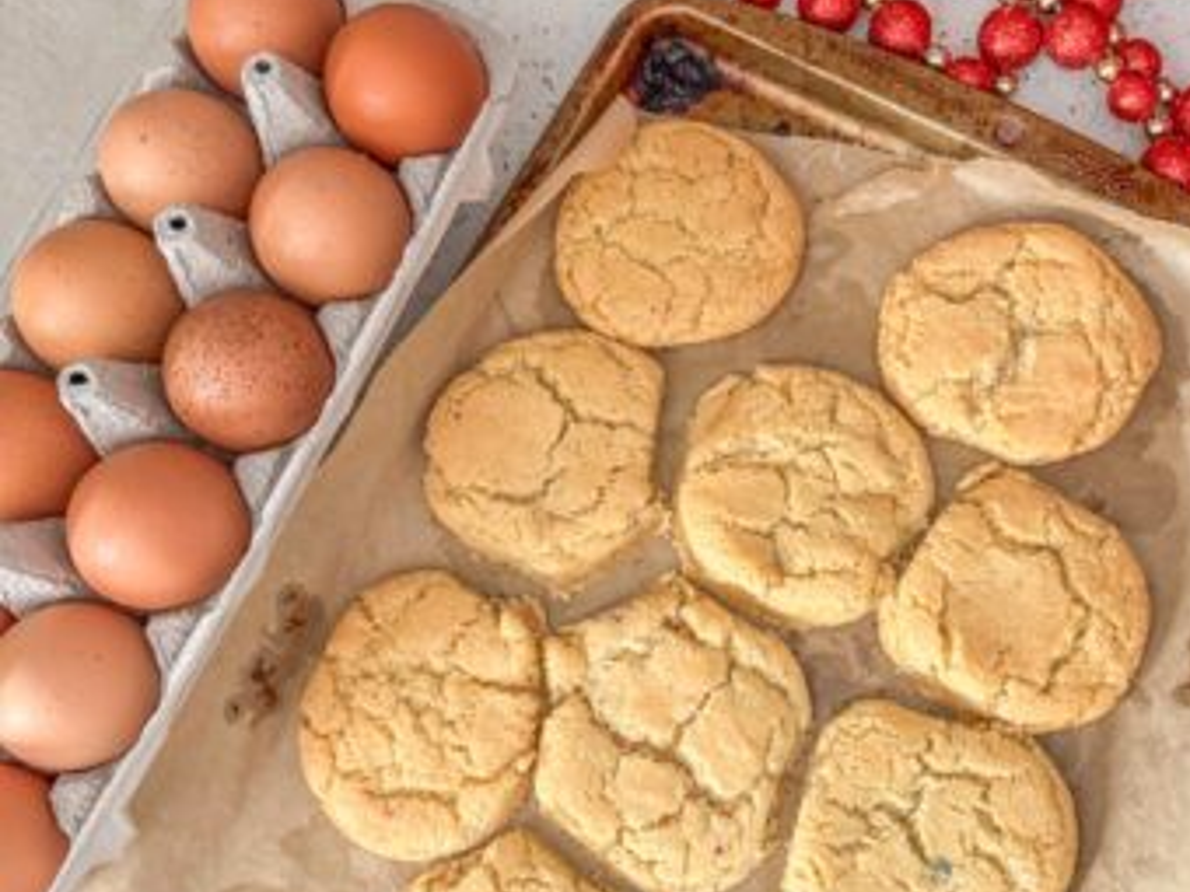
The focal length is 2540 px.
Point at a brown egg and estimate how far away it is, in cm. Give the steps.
Position in the image: (159, 526)
Edges: (68, 547), (246, 505)
Size in pixels = √((246 − 68)² + (547 − 505)²) = 183 px
Physical size ≈ 4.3 cm
Depth = focal length × physical size ÷ size in pixels = 2540 × 4.3 ÷ 183 = 59.7 cm
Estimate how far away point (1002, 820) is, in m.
0.656
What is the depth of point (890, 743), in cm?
66.2
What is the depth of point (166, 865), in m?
0.640
